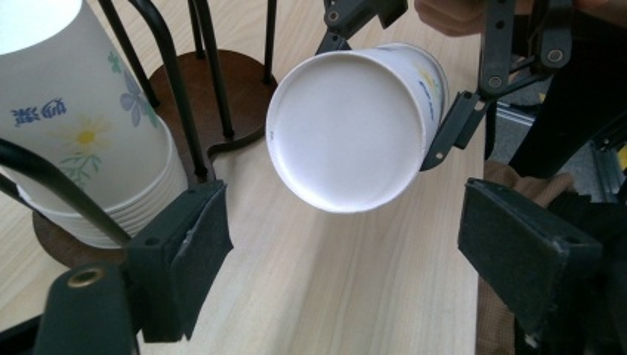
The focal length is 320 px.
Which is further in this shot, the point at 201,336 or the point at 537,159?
the point at 537,159

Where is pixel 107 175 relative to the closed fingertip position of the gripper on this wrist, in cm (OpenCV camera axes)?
(-9.9, -0.7, 2.4)

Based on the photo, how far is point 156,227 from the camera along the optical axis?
0.070 metres

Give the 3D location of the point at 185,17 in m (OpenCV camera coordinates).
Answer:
(-0.128, -0.162, 0.322)

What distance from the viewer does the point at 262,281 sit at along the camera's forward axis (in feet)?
0.646

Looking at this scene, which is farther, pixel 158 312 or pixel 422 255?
pixel 422 255

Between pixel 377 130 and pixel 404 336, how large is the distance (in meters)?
0.147

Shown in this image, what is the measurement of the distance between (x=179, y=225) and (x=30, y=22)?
0.288 ft

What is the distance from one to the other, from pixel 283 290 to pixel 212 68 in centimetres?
13.9

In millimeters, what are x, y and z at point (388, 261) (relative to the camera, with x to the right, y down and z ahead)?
(51, 56, 214)

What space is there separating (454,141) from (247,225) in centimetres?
13.9

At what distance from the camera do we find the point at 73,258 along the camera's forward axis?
0.590 ft

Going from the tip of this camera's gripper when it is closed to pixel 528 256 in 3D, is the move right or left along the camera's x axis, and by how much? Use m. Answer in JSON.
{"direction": "right", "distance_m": 0.036}

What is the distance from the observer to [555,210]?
12.12 inches

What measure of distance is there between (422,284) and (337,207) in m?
0.134

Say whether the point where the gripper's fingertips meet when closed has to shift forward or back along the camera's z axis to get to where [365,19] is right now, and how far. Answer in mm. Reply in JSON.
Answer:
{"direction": "forward", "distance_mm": 43}

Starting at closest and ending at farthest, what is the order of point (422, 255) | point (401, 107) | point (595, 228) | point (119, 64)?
1. point (401, 107)
2. point (119, 64)
3. point (422, 255)
4. point (595, 228)

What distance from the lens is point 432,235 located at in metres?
0.228

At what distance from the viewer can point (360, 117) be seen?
10.0 cm

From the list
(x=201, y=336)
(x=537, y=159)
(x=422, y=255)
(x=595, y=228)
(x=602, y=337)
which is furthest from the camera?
(x=537, y=159)

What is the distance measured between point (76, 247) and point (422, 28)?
383 millimetres

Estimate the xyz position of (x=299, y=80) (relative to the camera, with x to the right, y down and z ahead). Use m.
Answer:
(-0.004, -0.031, 0.103)

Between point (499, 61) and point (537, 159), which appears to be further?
point (537, 159)

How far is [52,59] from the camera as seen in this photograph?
0.323 ft

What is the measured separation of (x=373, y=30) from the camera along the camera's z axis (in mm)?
352

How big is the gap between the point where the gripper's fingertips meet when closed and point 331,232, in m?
0.112

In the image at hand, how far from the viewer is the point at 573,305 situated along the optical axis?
6.3cm
